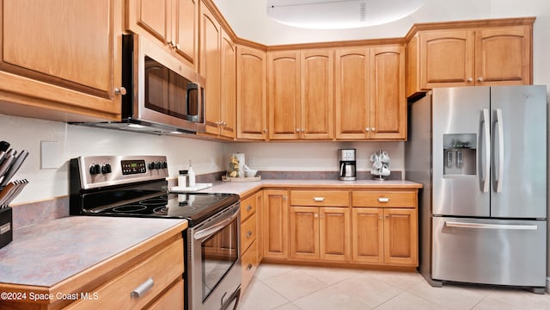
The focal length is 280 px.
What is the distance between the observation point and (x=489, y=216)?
7.83 feet

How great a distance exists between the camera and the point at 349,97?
3047 millimetres

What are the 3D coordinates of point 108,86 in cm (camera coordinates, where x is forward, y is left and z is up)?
(119, 70, 29)

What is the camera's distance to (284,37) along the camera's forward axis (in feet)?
11.5

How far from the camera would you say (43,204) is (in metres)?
1.24

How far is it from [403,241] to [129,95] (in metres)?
2.63

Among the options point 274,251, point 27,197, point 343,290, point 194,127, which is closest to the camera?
point 27,197

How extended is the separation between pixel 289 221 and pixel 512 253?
6.34 ft

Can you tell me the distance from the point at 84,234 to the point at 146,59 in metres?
0.83

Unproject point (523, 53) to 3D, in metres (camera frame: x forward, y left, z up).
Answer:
(2.55, -2.26, 0.92)

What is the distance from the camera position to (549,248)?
2.35 metres

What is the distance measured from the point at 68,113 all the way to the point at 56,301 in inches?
28.0

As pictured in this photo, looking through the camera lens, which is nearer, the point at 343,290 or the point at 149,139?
the point at 149,139

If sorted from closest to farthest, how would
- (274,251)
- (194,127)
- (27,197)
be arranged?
(27,197) → (194,127) → (274,251)

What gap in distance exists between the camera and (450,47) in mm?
2652

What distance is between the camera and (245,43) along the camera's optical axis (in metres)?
3.04

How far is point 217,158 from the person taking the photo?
10.8 ft

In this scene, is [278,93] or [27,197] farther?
[278,93]

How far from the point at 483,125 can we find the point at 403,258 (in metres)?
1.40

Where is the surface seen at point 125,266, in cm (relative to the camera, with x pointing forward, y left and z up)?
(87, 46, -34)

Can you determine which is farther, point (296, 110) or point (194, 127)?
point (296, 110)

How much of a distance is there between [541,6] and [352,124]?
1923 mm

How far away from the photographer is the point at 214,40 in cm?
239
